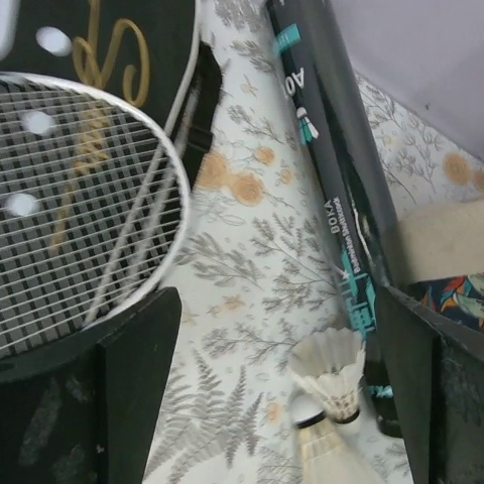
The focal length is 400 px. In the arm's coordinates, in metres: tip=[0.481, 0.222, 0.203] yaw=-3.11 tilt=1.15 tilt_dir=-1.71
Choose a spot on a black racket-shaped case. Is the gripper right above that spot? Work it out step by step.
Black racket-shaped case: at (169, 59)
Going straight down, the gripper lands at: (196, 323)
Gap right in the picture: about -0.037 m
Gap up in the picture: about 0.208 m
Picture right, in the arm's axes = (cos(yaw), sin(yaw)) = (cos(-3.11), sin(-3.11)) = (-1.000, -0.032)
Picture up, in the arm's axes = (-sin(yaw), cos(yaw)) = (0.032, -1.000)
Move = gap right * picture right + gap up * picture up = -0.037 * (-1.000, -0.032) + 0.208 * (0.032, -1.000) = (0.044, -0.207) m
New position = tip + move = (0.481, 0.222) + (0.044, -0.207) = (0.525, 0.015) m
Distance to move = sqrt(0.044^2 + (-0.207)^2) = 0.212 m
Lined up (within 0.02 m)? 0.212 >= 0.02, so no
